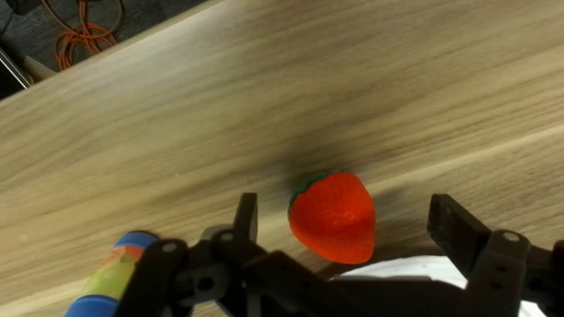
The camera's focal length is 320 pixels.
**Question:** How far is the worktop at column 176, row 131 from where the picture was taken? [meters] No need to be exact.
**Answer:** 0.18 m.

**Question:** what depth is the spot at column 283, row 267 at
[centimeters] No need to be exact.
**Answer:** 9 cm.

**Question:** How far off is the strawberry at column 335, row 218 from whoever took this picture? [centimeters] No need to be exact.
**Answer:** 15 cm.

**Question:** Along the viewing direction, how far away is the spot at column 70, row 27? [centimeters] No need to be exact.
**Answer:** 114 cm.

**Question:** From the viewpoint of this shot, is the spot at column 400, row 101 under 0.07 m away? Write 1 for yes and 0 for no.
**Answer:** 0

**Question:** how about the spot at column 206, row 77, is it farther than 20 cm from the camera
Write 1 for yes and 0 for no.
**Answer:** 0

